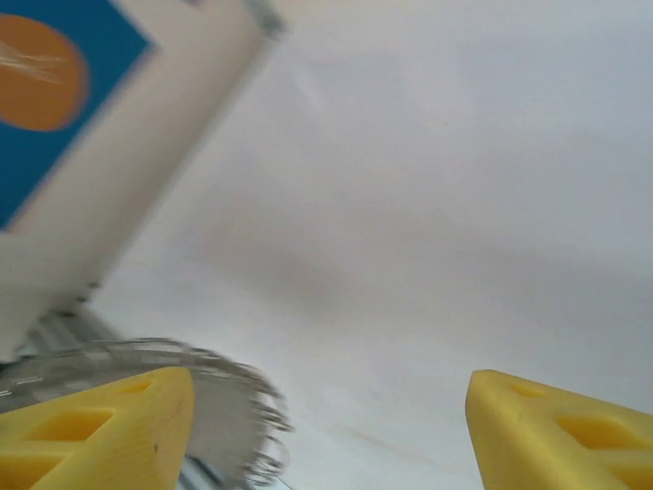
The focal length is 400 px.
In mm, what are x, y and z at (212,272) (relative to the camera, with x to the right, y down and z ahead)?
(-144, 35, 516)

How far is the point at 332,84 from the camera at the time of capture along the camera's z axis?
1.972 feet

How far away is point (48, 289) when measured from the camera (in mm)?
688

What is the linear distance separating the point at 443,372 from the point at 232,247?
1.019 feet

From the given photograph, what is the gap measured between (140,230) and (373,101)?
0.426 m

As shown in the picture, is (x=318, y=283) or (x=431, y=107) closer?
(x=318, y=283)

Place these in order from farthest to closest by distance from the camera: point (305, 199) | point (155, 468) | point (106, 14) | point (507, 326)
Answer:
1. point (106, 14)
2. point (305, 199)
3. point (507, 326)
4. point (155, 468)

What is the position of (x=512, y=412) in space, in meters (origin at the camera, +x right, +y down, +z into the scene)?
(0.034, 0.031, 0.073)

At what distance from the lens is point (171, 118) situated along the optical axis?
0.785 metres

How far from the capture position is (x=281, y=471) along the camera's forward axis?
0.341 m

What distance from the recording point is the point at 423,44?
54.1 cm

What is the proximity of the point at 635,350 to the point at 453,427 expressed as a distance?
0.132m

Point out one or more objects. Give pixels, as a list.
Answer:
- rings [271, 417]

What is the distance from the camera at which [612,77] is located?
37.6cm

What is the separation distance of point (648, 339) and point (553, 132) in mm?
204

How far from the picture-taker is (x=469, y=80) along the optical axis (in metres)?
0.466

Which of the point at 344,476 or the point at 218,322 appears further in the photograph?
the point at 218,322

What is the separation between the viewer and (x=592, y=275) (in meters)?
0.300
